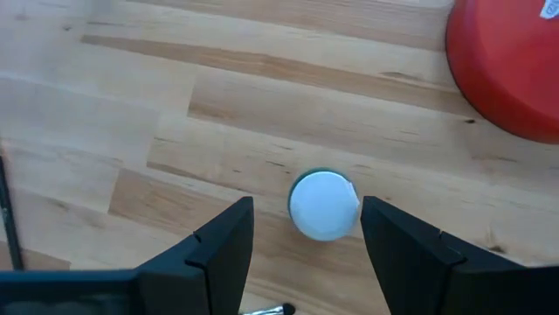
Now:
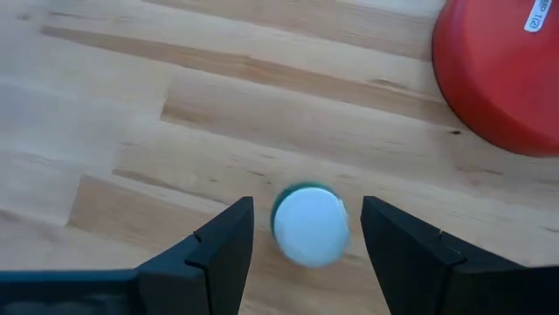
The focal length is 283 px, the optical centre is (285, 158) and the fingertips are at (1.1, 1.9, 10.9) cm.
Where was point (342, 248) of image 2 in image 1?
[353, 223]
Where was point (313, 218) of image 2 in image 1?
[325, 199]
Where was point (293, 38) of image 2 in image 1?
[309, 35]
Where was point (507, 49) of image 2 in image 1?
[520, 37]
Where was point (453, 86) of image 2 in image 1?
[467, 77]
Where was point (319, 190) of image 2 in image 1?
[331, 174]
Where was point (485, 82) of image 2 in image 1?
[498, 71]
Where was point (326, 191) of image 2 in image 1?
[336, 174]
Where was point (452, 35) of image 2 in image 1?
[466, 27]
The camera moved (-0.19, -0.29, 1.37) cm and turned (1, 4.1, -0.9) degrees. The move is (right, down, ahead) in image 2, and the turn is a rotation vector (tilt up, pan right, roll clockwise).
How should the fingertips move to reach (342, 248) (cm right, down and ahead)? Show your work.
Same point in image 1: (353, 223)
Lens distortion: small
Without the rotation = (353, 223) rotated by (-1, -4.1, 0.9) degrees = (331, 228)
Shift in y = 228 − 248 = -20 px
Pixels from centre = 228 − 158 = 70 px
Depth = (focal length × move down − pixels from centre × move ahead) ÷ shift = (283 × (-0.29) − 70 × 1.37) ÷ (-20) = (-82.07 − 95.9) ÷ (-20) = -177.97 ÷ (-20) = 8.9 cm
Right of the camera = (x − centre x) × depth ÷ focal length = (342 − 285) × 8.9 ÷ 283 = 1.8 cm
Down from the camera = (y − centre y) × depth ÷ focal length = (248 − 158) × 8.9 ÷ 283 = 2.8 cm
Offset = (right, down, depth) − fingertips = (1.8, 2.8, 8.9) − (1.1, 1.9, 10.9) = (0.7, 0.9, -2.0) cm
Would closing now pinch that exact spot? yes
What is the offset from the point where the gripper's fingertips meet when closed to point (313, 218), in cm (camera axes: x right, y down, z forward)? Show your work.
Same point in image 1: (325, 199)
Lens distortion: small
Without the rotation = (325, 199) rotated by (-1, -4.1, 0.9) degrees = (304, 204)
Shift in y = 204 − 218 = -14 px
Pixels from centre = 204 − 158 = 46 px
Depth = (focal length × move down − pixels from centre × move ahead) ÷ shift = (283 × (-0.29) − 46 × 1.37) ÷ (-14) = (-82.07 − 63.02) ÷ (-14) = -145.09 ÷ (-14) = 10.4 cm
Right of the camera = (x − centre x) × depth ÷ focal length = (313 − 285) × 10.4 ÷ 283 = 1.0 cm
Down from the camera = (y − centre y) × depth ÷ focal length = (218 − 158) × 10.4 ÷ 283 = 2.2 cm
Offset = (right, down, depth) − fingertips = (1.0, 2.2, 10.4) − (1.1, 1.9, 10.9) = (-0.1, 0.3, -0.5) cm
Would closing now pinch that exact spot? yes
